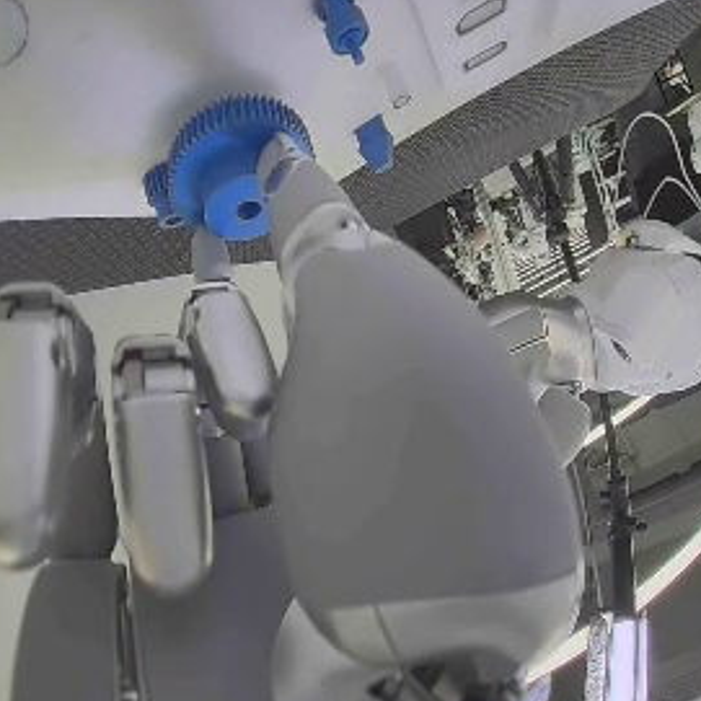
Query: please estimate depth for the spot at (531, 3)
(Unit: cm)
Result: 12.0cm
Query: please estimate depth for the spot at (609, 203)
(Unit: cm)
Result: 340.7cm
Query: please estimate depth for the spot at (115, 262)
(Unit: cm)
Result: 22.3cm
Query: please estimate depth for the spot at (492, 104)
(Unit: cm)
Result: 25.2cm
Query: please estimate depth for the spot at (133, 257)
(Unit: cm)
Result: 23.1cm
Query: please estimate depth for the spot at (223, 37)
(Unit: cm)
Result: 8.7cm
